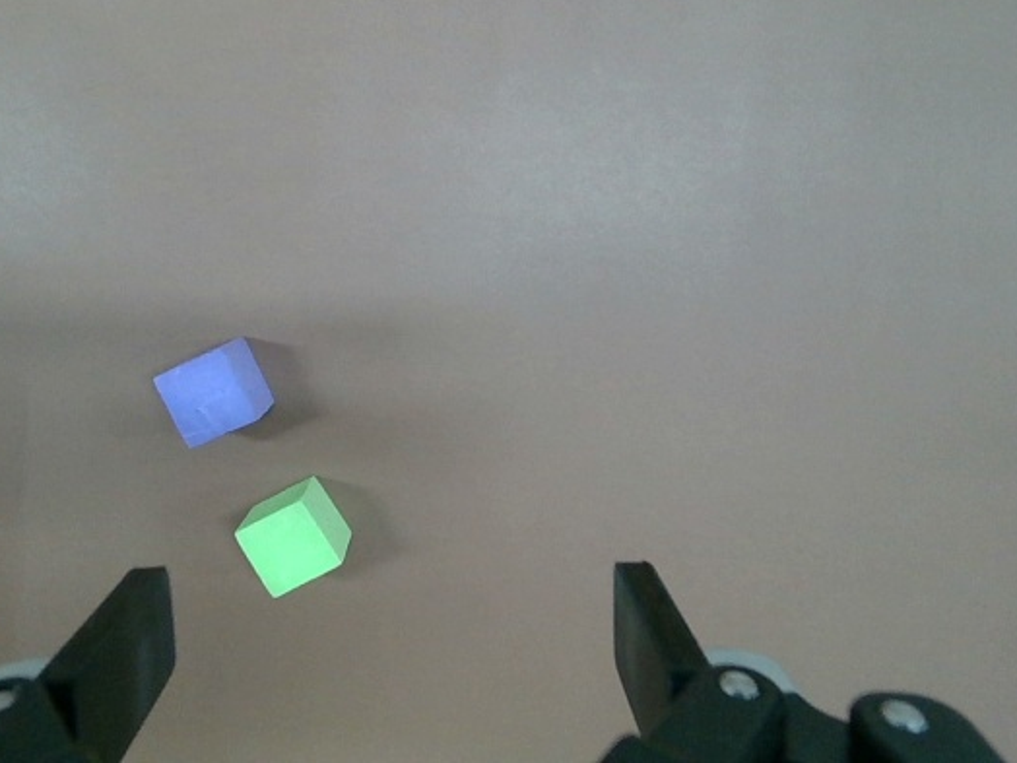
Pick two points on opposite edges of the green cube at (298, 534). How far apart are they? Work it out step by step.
Physical span: about 7.5 cm
Opposite edges: (250, 561), (339, 513)
Apparent span = sqrt((339 - 250)^2 + (561 - 513)^2) = 101 px
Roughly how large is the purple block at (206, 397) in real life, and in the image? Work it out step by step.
Physical span: about 7.2 cm
Opposite edges: (171, 415), (261, 372)
Apparent span = sqrt((261 - 171)^2 + (415 - 372)^2) = 100 px
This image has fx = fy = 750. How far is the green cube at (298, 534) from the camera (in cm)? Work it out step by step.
Distance from the camera = focal length * physical span / apparent span = 750 * 7.5 / 101 = 55.7 cm
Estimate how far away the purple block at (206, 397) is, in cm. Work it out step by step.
Distance from the camera = focal length * physical span / apparent span = 750 * 7.2 / 100 = 54.0 cm
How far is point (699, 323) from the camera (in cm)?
59.5
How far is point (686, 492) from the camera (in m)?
0.610
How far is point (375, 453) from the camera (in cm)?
61.4
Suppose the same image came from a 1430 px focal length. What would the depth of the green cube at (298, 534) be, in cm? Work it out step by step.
Distance from the camera = focal length * physical span / apparent span = 1430 * 7.5 / 101 = 106.2 cm
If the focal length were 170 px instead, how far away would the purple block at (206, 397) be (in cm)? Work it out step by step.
Distance from the camera = focal length * physical span / apparent span = 170 * 7.2 / 100 = 12.2 cm
